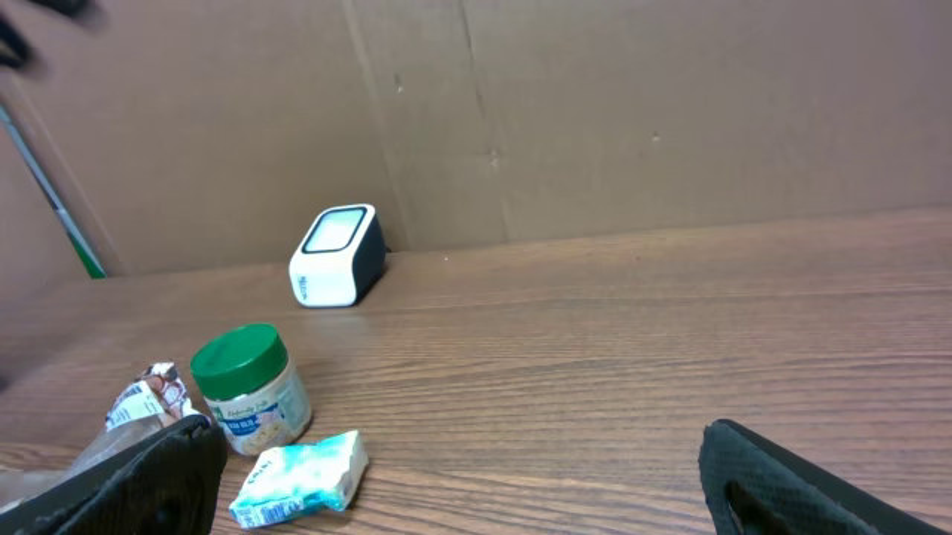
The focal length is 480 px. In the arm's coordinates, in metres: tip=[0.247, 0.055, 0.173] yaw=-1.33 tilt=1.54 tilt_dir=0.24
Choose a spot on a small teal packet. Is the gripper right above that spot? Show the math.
Small teal packet: pixel (302, 480)
Spot straight below the gripper: below the picture
Error right in the picture ~ -0.142 m
Error up in the picture ~ 0.142 m
Picture right, in the arm's axes = (cos(yaw), sin(yaw)) = (cos(-1.33), sin(-1.33)) = (0.238, -0.971)
Picture up, in the arm's axes = (-sin(yaw), cos(yaw)) = (0.971, 0.238)
Move = error right * picture right + error up * picture up = -0.142 * (0.238, -0.971) + 0.142 * (0.971, 0.238) = (0.104, 0.172) m
Goal = tip + move = (0.247, 0.055) + (0.104, 0.172) = (0.351, 0.227) m
Length of the move = sqrt(0.104**2 + 0.172**2) = 0.201 m
Lined up (within 0.02 m)? 0.201 >= 0.02, so no
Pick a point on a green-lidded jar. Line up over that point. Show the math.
Green-lidded jar: pixel (246, 376)
Spot straight below the gripper: below the picture
Error right in the picture ~ -0.190 m
Error up in the picture ~ 0.204 m
Picture right, in the arm's axes = (cos(yaw), sin(yaw)) = (cos(-1.33), sin(-1.33)) = (0.238, -0.971)
Picture up, in the arm's axes = (-sin(yaw), cos(yaw)) = (0.971, 0.238)
Move = error right * picture right + error up * picture up = -0.190 * (0.238, -0.971) + 0.204 * (0.971, 0.238) = (0.153, 0.233) m
Goal = tip + move = (0.247, 0.055) + (0.153, 0.233) = (0.400, 0.288) m
Length of the move = sqrt(0.153**2 + 0.233**2) = 0.279 m
Lined up before the move (within 0.02 m)? 0.279 >= 0.02, so no
